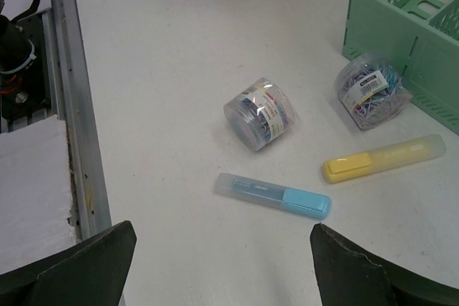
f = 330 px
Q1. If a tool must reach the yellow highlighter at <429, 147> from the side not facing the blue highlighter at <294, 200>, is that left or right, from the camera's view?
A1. right

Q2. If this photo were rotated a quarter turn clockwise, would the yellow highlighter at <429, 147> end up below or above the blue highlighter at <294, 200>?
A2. below

